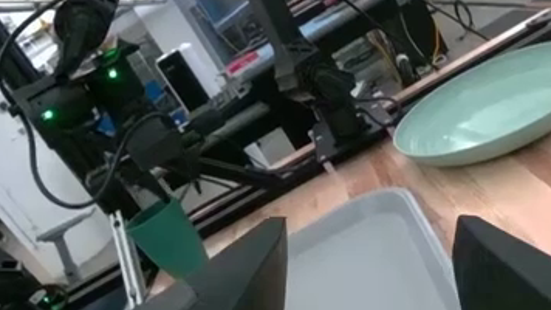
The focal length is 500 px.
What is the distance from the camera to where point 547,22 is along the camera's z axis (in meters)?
0.732

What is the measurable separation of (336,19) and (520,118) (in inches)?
30.92

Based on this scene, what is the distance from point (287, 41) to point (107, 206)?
0.386 metres

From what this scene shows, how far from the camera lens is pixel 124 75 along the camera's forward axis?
62.8 cm

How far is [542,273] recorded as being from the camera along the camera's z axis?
7.2 cm

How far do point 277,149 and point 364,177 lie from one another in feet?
2.032

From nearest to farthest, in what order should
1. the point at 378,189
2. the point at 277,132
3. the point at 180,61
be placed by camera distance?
the point at 378,189 < the point at 277,132 < the point at 180,61

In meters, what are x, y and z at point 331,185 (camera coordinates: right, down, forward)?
(0.084, 0.044, 0.716)

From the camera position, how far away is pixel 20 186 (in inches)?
156.67

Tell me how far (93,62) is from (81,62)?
15mm

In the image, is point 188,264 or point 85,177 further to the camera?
point 85,177

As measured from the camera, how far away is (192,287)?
0.072m

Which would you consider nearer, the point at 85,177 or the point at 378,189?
the point at 378,189

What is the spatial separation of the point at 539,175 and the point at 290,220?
34.6 cm

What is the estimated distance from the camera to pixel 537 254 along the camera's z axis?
7.9 centimetres

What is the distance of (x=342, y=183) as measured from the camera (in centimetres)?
69.9

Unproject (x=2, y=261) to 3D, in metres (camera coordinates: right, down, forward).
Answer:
(-0.468, 0.183, 0.900)

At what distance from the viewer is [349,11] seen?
1282mm

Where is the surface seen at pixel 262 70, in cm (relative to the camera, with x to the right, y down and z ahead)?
(-2.7, -20.3, 119.8)

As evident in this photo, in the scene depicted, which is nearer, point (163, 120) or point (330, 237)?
point (330, 237)

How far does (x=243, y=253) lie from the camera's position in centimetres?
8.4

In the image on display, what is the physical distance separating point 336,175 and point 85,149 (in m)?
0.378

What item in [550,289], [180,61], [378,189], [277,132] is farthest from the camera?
[180,61]
